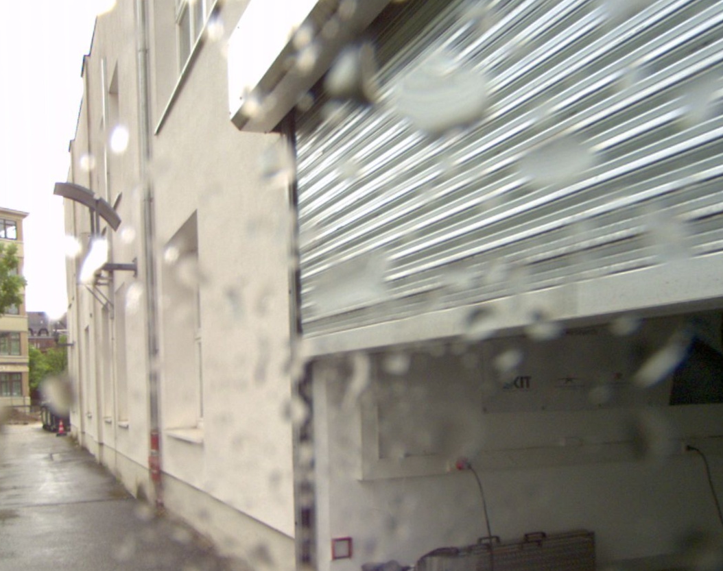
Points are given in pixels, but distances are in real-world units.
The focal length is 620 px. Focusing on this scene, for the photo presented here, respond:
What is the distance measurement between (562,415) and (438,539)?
130 cm

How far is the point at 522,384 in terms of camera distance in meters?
2.23

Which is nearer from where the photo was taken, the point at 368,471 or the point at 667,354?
the point at 667,354

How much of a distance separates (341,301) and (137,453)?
6183 millimetres

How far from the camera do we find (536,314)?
2.22 m

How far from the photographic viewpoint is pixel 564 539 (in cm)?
465

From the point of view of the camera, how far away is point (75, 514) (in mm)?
7818

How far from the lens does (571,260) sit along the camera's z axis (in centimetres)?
212

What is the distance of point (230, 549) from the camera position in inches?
194

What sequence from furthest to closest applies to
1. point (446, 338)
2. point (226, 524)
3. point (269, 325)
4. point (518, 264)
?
point (226, 524), point (269, 325), point (446, 338), point (518, 264)

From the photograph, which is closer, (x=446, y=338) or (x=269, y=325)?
(x=446, y=338)

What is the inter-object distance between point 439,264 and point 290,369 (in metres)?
1.53

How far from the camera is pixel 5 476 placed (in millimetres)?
11356

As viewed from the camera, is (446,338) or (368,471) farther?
(368,471)

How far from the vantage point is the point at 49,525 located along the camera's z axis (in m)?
7.04

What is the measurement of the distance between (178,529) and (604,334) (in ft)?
18.0

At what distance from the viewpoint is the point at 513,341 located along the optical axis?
89.8 inches

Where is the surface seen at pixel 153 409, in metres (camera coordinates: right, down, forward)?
(-2.63, 1.51, 7.50)

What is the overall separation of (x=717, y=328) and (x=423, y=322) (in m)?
1.17

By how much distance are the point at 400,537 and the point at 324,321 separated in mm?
1565

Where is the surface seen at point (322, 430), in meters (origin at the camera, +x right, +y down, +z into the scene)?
(-0.25, 0.89, 3.89)

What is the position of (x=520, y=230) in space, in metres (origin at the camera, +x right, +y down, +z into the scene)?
(0.48, -0.15, 2.30)

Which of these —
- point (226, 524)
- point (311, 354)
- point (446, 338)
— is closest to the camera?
point (446, 338)
